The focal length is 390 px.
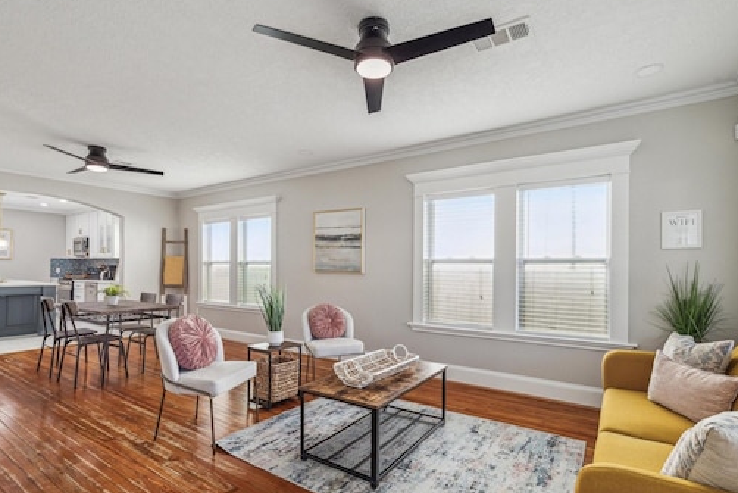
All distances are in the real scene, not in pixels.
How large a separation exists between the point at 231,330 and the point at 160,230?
2.38 m

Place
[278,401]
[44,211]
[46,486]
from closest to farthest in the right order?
[46,486] < [278,401] < [44,211]

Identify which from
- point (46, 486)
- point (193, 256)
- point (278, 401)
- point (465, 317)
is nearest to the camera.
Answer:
point (46, 486)

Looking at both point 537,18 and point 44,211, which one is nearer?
point 537,18

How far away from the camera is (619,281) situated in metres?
3.35

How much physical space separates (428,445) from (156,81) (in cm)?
332

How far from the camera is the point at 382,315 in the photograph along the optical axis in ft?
15.5

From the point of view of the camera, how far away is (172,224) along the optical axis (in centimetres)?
734

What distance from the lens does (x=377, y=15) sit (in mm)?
2217

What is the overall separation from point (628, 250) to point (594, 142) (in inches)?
39.8

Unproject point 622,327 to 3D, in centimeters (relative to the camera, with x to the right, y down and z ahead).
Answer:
(220, 71, 332)

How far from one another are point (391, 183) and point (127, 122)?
9.10ft

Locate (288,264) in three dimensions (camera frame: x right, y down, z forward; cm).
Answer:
(-116, 27, 566)

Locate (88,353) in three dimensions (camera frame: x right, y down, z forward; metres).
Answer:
(-3.99, 1.55, 5.52)

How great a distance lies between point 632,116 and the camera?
3.39m

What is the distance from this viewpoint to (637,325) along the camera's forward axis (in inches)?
129

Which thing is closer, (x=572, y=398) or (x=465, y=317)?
(x=572, y=398)

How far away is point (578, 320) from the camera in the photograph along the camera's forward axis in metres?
3.54

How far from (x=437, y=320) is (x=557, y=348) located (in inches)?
49.7

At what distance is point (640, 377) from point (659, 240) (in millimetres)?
1276

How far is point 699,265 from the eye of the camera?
3078mm

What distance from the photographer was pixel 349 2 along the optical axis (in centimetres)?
211
